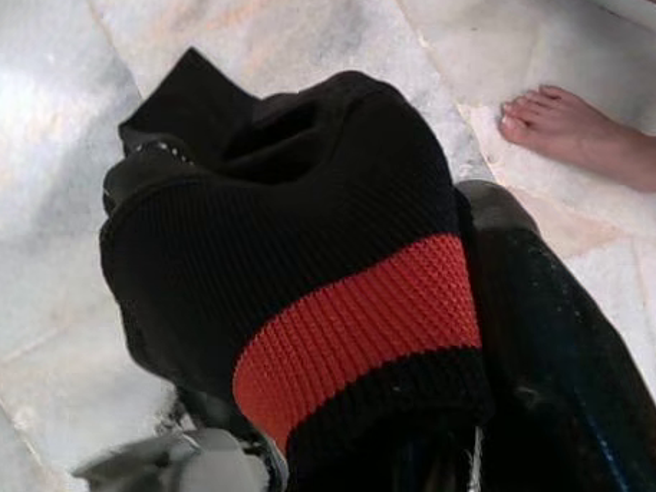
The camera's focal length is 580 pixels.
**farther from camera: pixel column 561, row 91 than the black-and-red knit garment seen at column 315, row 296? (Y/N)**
Y

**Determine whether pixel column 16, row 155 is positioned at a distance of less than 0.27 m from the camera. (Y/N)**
N

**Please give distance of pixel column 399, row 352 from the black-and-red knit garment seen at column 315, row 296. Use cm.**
1 cm

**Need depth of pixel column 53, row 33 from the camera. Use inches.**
24 in

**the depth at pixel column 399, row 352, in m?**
0.06 m

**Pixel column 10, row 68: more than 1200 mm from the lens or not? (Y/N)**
N

